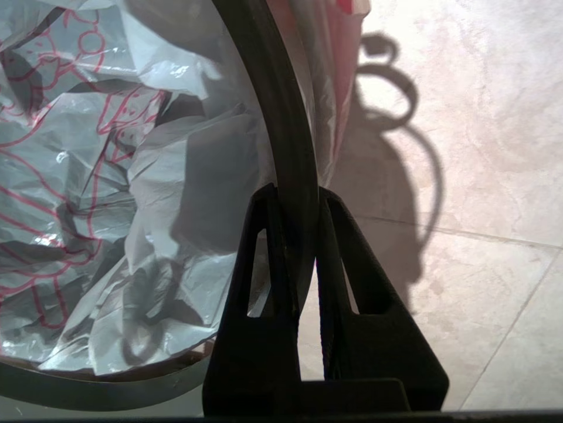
Of the spot at pixel (544, 165) and the spot at pixel (3, 393), the one sitting further away is the spot at pixel (544, 165).
The distance from the camera to the spot at pixel (485, 229) is 44.3 cm.
From where the picture was taken, the spot at pixel (551, 94) is about 36.2 cm away.
In camera coordinates, the spot at pixel (557, 379) has a depth of 56.2 cm.
The distance of the spot at pixel (551, 94) from the spot at pixel (544, 165) is about 7.5 cm.
The depth of the spot at pixel (495, 389) is 58.2 cm.
Looking through the camera, the spot at pixel (372, 223) is about 45.2 cm away.
